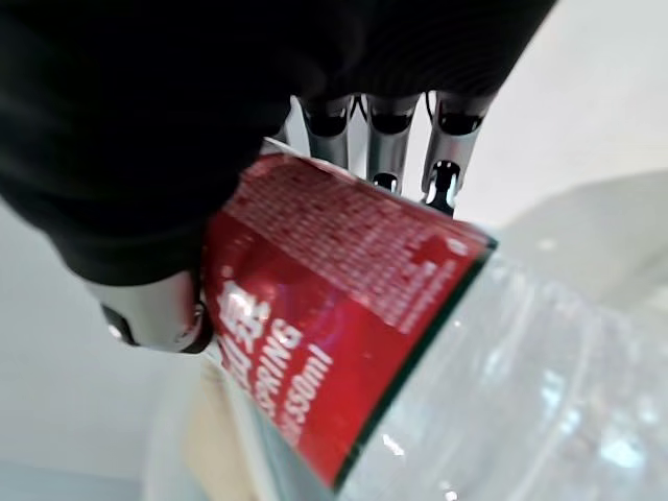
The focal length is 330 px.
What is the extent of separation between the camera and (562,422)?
6.3 cm

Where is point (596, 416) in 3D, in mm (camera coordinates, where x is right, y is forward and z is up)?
(53, 63, -29)

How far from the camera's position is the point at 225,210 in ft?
0.281

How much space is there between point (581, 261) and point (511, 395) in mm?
134

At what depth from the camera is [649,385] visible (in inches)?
2.42

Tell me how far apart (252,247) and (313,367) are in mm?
32

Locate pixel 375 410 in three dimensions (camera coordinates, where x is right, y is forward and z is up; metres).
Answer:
(0.011, 0.066, -0.029)

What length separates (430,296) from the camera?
0.066m

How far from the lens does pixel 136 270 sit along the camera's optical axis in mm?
66

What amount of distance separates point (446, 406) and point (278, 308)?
3.9 centimetres

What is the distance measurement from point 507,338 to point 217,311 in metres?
0.067

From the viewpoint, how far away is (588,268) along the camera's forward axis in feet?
0.515

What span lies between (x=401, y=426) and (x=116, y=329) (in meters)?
0.071

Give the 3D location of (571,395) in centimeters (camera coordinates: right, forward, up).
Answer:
(4.8, 6.3, -2.5)

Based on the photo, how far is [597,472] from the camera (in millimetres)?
61

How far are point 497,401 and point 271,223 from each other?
62mm

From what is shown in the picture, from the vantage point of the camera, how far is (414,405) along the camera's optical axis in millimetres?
65

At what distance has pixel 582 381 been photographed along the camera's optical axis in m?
0.063
